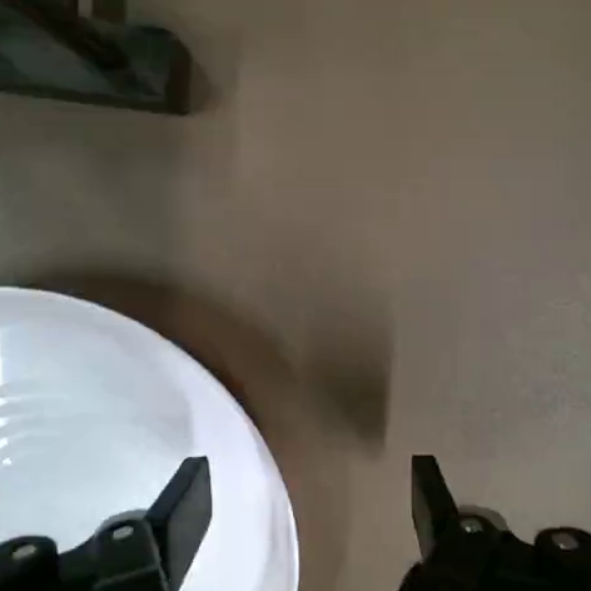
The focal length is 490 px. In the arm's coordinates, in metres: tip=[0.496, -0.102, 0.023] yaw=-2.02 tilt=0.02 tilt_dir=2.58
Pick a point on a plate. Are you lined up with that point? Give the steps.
Plate: at (73, 410)
Going straight down, the gripper lands at: (317, 447)
Error right in the picture ≈ -0.087 m
Error up in the picture ≈ 0.015 m
Picture right, in the arm's axes = (cos(yaw), sin(yaw)) = (cos(-2.02), sin(-2.02)) = (-0.434, -0.901)
Picture up, in the arm's axes = (-sin(yaw), cos(yaw)) = (0.901, -0.434)
Move = error right * picture right + error up * picture up = -0.087 * (-0.434, -0.901) + 0.015 * (0.901, -0.434) = (0.051, 0.072) m
Goal = tip + move = (0.496, -0.102) + (0.051, 0.072) = (0.547, -0.030) m
Distance to move = sqrt(0.051^2 + 0.072^2) = 0.088 m
Lined up (within 0.02 m)? 0.088 >= 0.02, so no
